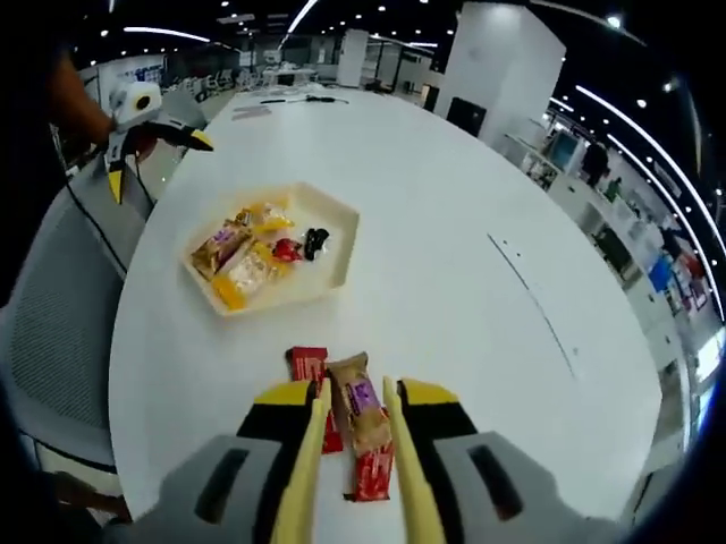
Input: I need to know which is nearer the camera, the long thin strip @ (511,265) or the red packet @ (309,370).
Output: red packet
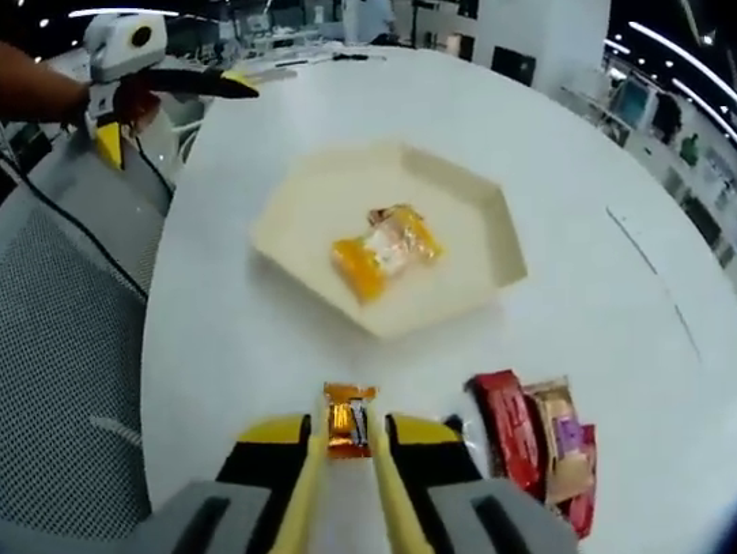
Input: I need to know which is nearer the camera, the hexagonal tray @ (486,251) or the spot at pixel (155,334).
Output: spot at pixel (155,334)
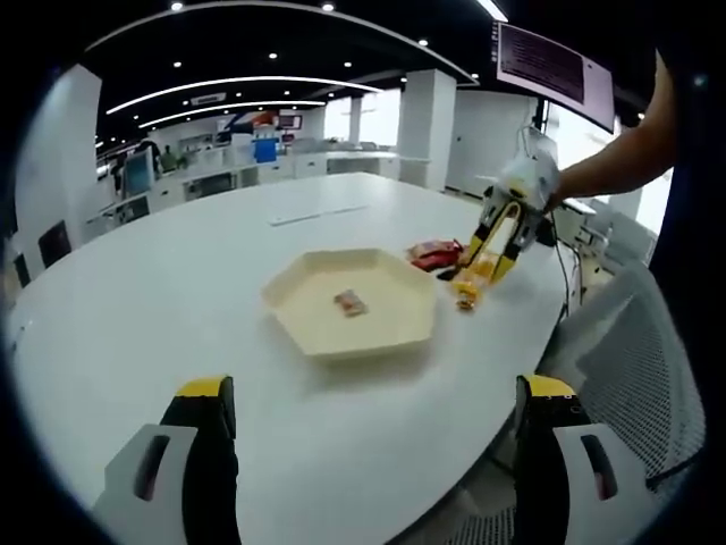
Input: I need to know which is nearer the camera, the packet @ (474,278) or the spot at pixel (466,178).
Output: packet @ (474,278)
